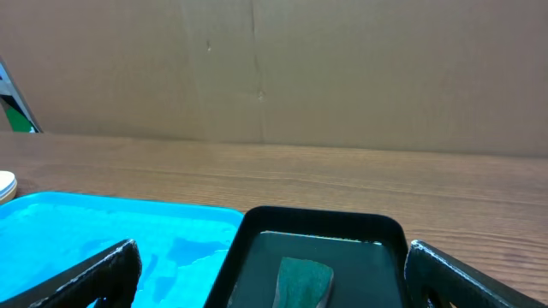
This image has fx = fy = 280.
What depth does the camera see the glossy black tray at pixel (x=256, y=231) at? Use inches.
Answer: 14.4
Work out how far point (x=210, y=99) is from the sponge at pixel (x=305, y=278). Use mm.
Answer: 472
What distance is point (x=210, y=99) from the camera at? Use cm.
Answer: 63.6
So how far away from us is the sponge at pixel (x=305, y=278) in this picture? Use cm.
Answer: 27.2
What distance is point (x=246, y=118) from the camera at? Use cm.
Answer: 63.9
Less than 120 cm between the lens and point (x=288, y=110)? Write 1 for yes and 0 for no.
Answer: 1
